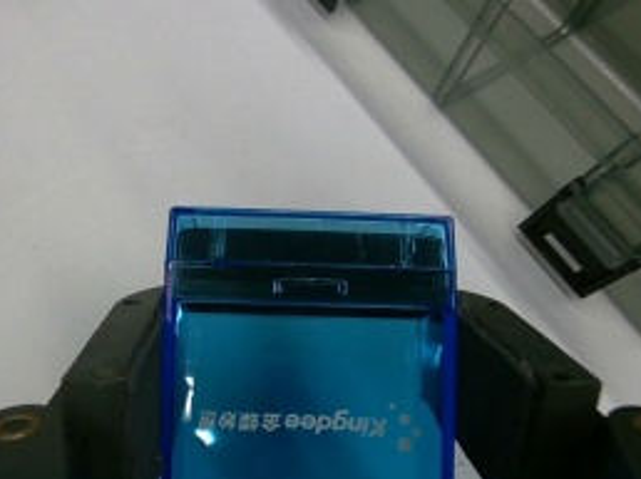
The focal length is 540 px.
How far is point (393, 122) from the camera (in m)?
0.169
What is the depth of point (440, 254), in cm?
8.5
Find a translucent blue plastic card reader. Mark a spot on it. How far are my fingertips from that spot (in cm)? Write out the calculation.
Where the fingertips would meet: pixel (302, 328), depth ≈ 11.2 cm
Translucent blue plastic card reader: pixel (309, 341), depth ≈ 8.3 cm
Ahead = object depth - fingertip depth = 8.3 - 11.2 = -2.9 cm
Right of the fingertips ≈ -0.1 cm
Down from the fingertips ≈ 0.0 cm
Distance = √(ahead² + right² + down²) = √((-2.9)² + (-0.1)² + 0.0²) = 2.9 cm
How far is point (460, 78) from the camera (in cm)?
15.6
